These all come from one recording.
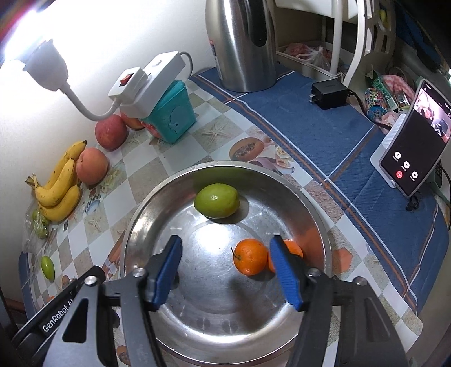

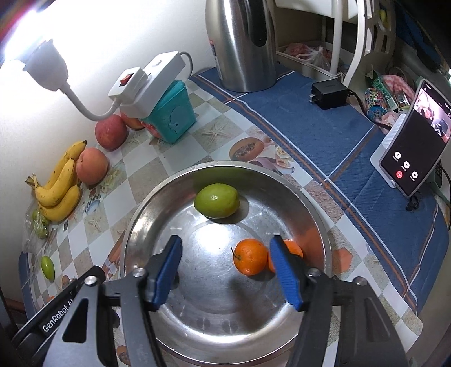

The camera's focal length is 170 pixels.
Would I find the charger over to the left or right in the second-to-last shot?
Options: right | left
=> right
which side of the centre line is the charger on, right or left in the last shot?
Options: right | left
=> right
